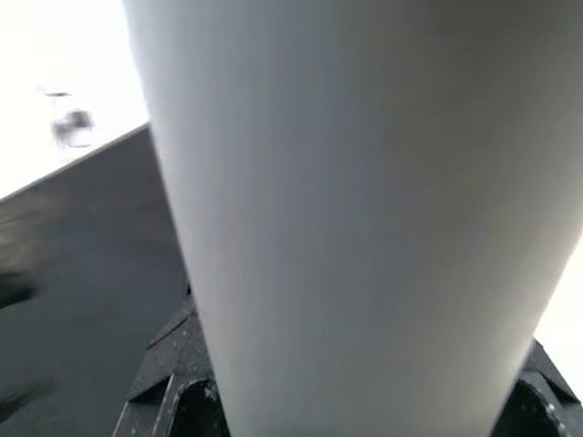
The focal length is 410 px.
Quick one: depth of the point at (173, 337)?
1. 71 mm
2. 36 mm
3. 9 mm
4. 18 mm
1
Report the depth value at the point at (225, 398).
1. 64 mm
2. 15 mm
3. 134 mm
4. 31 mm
1
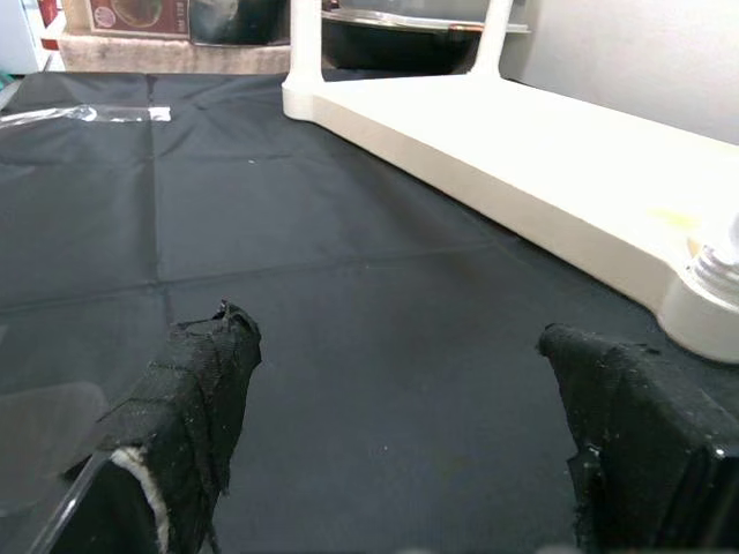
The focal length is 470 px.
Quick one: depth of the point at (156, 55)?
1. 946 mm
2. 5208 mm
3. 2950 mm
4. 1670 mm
1
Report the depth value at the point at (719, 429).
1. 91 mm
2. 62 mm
2
